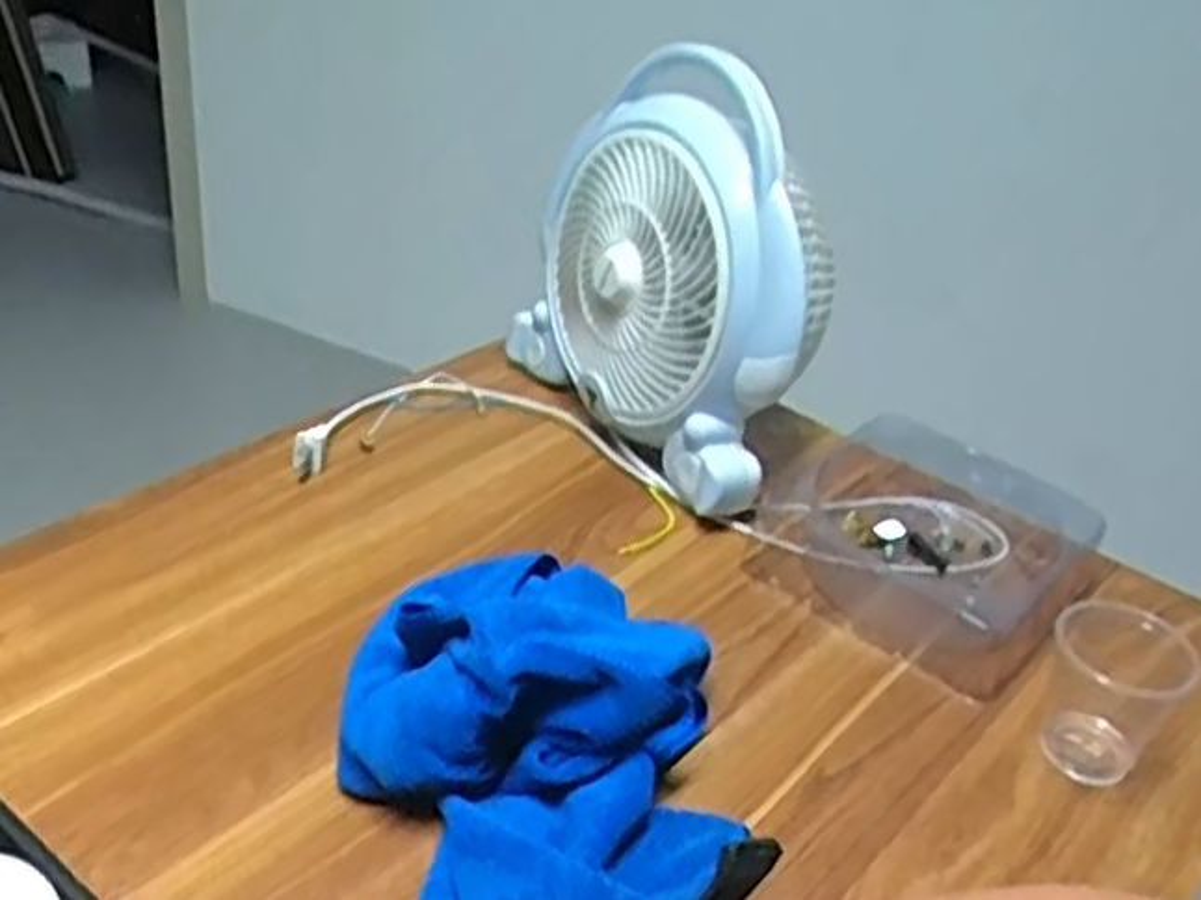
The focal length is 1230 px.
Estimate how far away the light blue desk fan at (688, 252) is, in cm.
80.7
